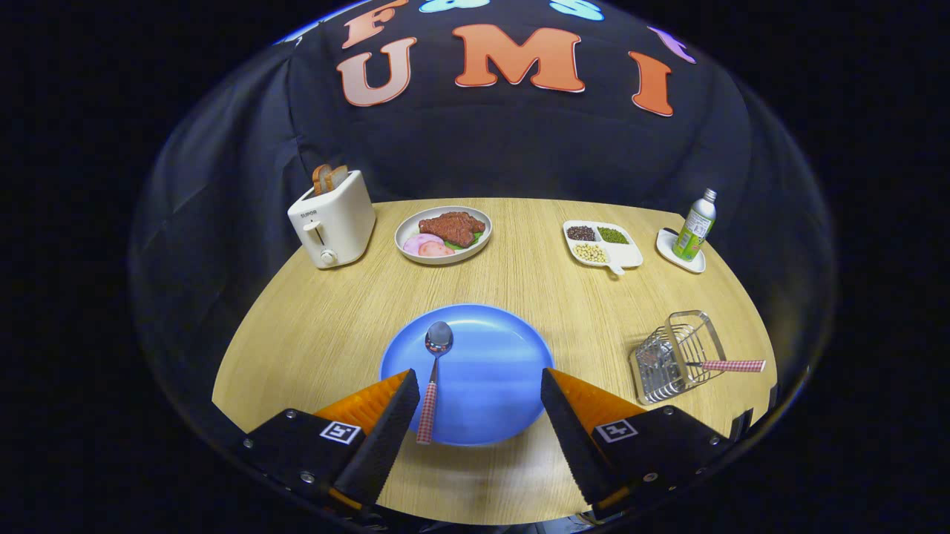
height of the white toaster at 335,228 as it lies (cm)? ~15.8 cm
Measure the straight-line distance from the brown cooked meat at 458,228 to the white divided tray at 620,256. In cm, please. ~32.6 cm
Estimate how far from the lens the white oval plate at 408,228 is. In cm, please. ~51.3 cm
